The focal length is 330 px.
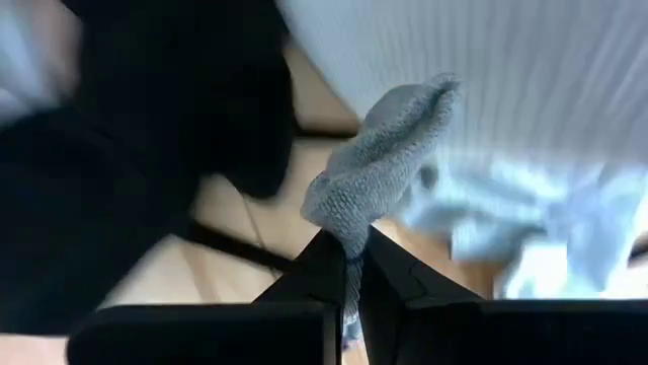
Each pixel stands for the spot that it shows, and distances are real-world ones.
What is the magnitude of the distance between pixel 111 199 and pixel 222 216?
60mm

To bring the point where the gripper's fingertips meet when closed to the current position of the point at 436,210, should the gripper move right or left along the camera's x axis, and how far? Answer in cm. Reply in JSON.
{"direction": "right", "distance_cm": 6.1}

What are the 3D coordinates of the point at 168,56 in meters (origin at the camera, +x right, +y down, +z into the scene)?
(-0.083, -0.068, 0.176)

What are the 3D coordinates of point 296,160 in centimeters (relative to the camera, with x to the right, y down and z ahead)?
(-1.7, -1.4, 20.8)

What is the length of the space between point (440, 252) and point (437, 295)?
0.177m

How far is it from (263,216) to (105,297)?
96mm

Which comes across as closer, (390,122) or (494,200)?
(390,122)

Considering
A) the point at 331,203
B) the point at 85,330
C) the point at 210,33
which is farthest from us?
the point at 210,33

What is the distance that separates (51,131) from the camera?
0.170 meters

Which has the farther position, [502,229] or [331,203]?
[502,229]

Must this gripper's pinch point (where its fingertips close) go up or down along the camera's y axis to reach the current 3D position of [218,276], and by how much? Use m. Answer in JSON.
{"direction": "down", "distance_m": 0.038}

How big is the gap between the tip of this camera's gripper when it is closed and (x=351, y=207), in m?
0.026

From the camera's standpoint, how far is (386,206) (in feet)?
0.299

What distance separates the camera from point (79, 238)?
171mm

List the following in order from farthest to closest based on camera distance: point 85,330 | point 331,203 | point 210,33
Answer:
point 210,33
point 331,203
point 85,330

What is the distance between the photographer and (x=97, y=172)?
0.177 metres

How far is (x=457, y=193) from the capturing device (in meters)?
0.203

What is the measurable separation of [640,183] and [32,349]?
0.378m

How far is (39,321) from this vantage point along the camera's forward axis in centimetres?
16.8

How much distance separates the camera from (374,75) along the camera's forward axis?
0.692 feet

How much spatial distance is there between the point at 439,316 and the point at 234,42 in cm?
17.9

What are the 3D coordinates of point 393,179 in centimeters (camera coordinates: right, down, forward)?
(1.9, -0.1, 9.0)

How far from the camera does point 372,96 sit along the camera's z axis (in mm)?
215

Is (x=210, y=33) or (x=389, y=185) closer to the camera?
(x=389, y=185)

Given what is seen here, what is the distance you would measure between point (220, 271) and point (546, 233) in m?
0.212

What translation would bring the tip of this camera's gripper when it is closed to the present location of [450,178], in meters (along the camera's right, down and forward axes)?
(0.067, -0.021, 0.092)

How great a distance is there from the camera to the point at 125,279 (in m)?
0.183
